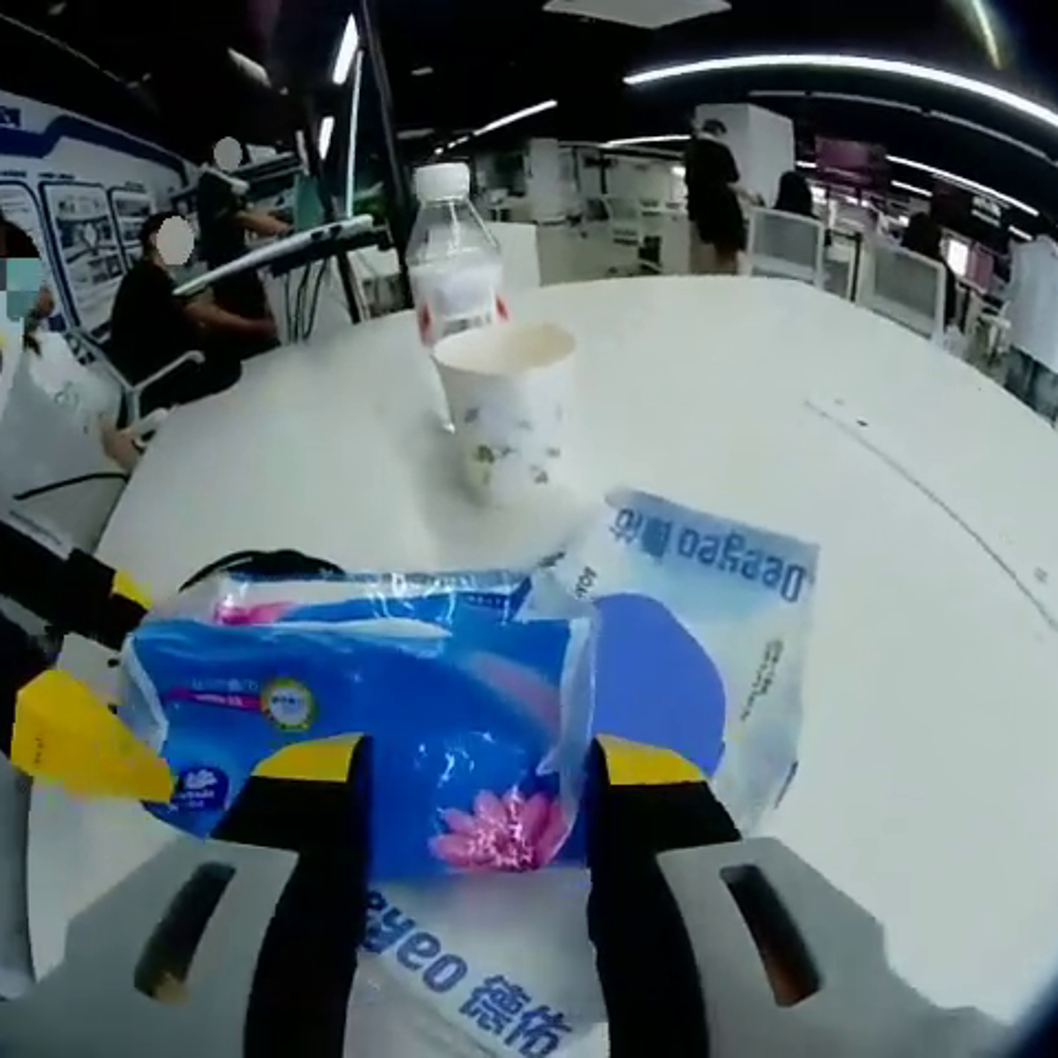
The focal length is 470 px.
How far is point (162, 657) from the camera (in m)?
0.117
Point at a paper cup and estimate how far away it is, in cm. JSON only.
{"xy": [508, 373], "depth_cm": 18.5}
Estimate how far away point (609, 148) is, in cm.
363.6
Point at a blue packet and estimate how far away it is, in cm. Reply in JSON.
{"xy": [474, 710], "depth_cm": 11.8}
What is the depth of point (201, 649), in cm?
11.9
